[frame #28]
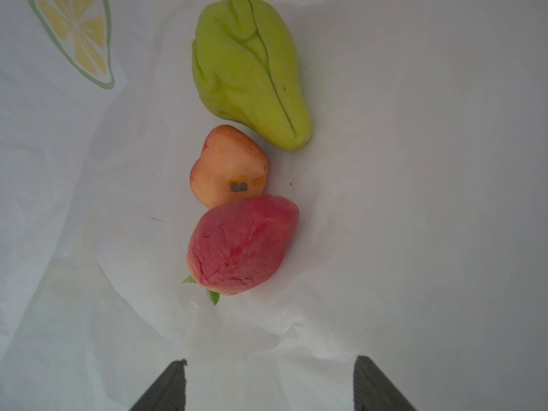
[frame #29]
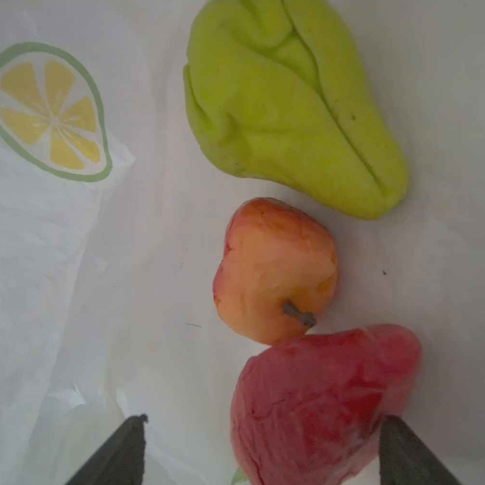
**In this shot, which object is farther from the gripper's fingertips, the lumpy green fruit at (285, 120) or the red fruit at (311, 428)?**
lumpy green fruit

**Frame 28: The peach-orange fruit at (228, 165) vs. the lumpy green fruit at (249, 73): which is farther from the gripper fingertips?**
lumpy green fruit

